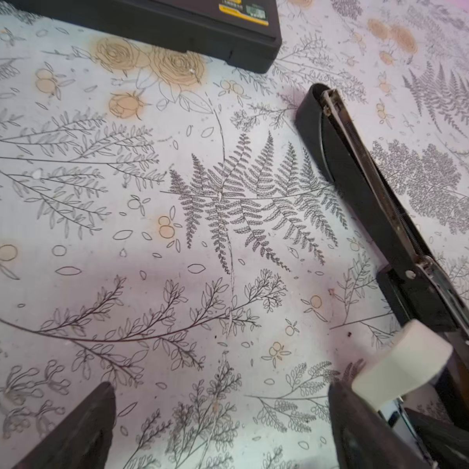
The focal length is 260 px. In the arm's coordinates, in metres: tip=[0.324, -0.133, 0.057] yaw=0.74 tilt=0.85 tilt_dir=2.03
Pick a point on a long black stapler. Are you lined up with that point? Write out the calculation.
Long black stapler: at (416, 285)
Going straight down, the gripper lands at: (193, 380)
Offset right in the picture ~ 0.148 m
Offset up in the picture ~ 0.051 m
Picture right, in the arm's axes = (cos(yaw), sin(yaw)) = (cos(0.74), sin(0.74)) = (0.738, 0.674)
Picture up, in the arm's axes = (-sin(yaw), cos(yaw)) = (-0.674, 0.738)
Move = offset right * picture right + offset up * picture up = 0.148 * (0.738, 0.674) + 0.051 * (-0.674, 0.738) = (0.075, 0.137) m
Goal = tip + move = (0.324, -0.133) + (0.075, 0.137) = (0.399, 0.004) m
Distance to move = sqrt(0.075**2 + 0.137**2) = 0.156 m
Lined up (within 0.02 m)? 0.156 >= 0.02, so no
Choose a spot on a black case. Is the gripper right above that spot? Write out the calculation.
Black case: at (178, 25)
Going straight down, the gripper lands at: (193, 380)
Offset right in the picture ~ -0.022 m
Offset up in the picture ~ 0.211 m
Picture right, in the arm's axes = (cos(yaw), sin(yaw)) = (cos(0.74), sin(0.74)) = (0.738, 0.674)
Picture up, in the arm's axes = (-sin(yaw), cos(yaw)) = (-0.674, 0.738)
Move = offset right * picture right + offset up * picture up = -0.022 * (0.738, 0.674) + 0.211 * (-0.674, 0.738) = (-0.158, 0.141) m
Goal = tip + move = (0.324, -0.133) + (-0.158, 0.141) = (0.166, 0.008) m
Distance to move = sqrt((-0.158)**2 + 0.141**2) = 0.212 m
Lined up (within 0.02 m)? 0.212 >= 0.02, so no
